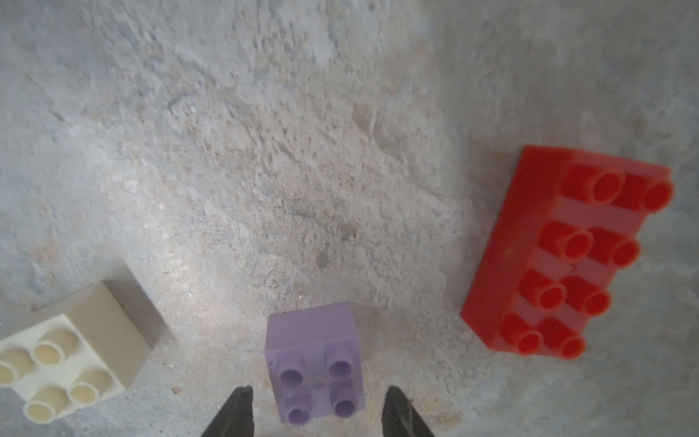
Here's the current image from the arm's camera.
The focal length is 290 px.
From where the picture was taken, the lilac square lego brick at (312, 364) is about 91 millimeters away.
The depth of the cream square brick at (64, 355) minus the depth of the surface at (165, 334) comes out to -27 millimeters.
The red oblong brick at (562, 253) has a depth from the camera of 94 millimeters.
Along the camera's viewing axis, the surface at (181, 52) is 79 millimeters out.
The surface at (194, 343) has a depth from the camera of 104 millimeters.
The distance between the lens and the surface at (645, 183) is 92 millimeters.
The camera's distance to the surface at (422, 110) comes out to 96 millimeters.
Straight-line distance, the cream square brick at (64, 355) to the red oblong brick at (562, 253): 152 millimeters.
